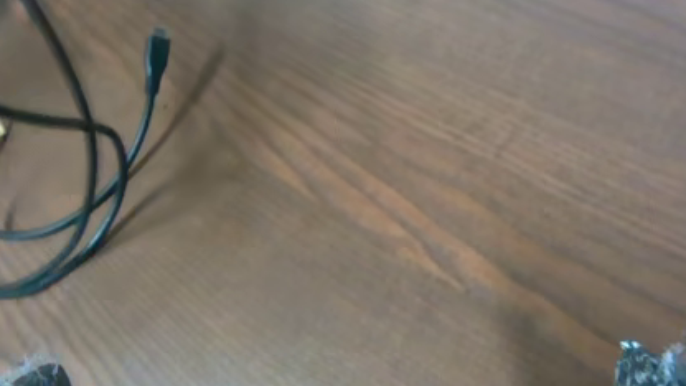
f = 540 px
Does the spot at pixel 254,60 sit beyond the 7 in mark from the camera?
Yes

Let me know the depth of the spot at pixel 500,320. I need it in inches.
~10.9 in

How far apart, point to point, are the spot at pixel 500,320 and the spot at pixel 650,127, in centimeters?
~15.2 cm

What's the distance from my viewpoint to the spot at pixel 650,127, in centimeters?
~32.3 cm

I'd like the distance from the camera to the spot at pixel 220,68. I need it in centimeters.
~40.9 cm

